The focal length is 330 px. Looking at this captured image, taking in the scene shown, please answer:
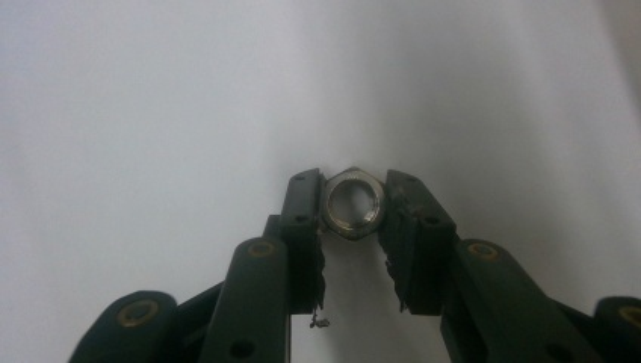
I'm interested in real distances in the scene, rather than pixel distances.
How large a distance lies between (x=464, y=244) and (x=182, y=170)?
9.3cm

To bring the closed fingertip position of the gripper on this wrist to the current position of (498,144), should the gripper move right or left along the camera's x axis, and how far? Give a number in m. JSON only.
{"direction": "right", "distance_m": 0.053}

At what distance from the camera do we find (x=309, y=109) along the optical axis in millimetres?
115

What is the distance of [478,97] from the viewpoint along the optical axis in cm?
11.4

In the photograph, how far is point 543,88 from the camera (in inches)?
4.47

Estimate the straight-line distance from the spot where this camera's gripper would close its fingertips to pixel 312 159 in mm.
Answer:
18

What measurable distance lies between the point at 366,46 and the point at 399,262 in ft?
0.250

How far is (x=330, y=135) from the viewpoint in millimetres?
115

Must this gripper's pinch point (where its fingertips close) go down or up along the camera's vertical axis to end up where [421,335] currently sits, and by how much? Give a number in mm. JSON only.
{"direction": "down", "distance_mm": 46}

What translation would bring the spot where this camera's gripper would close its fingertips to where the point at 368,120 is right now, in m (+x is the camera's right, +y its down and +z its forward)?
(0.008, -0.028, 0.002)

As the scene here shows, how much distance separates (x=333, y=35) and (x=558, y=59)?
7.9 centimetres

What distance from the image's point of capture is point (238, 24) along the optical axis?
11.7 cm

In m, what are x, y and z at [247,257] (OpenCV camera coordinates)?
(-0.015, 0.016, 0.067)

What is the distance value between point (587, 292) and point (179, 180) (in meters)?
0.145

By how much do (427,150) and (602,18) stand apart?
76mm

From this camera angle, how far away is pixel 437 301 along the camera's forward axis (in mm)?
75

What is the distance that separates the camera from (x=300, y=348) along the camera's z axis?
0.112 m

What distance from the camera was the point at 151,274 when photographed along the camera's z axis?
0.375 feet

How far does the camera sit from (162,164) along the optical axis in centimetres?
11.5

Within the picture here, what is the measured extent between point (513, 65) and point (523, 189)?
43mm

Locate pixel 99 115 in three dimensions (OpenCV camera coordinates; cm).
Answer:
(-7.9, -2.3, 11.7)

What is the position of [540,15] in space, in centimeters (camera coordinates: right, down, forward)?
(7.7, -5.8, 11.4)
